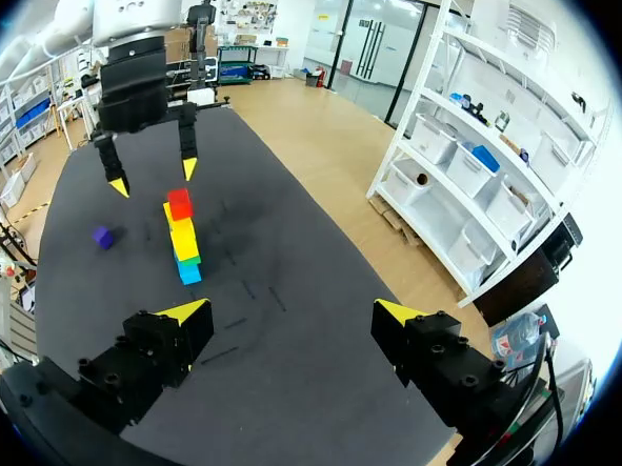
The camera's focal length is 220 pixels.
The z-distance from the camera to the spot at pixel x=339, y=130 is 234 cm.
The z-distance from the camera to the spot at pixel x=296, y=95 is 283 cm.
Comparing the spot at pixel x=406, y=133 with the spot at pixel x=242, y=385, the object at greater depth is the spot at pixel x=406, y=133.
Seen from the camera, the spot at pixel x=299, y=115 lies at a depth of 238 cm.
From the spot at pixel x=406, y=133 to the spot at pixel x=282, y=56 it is 238 cm.
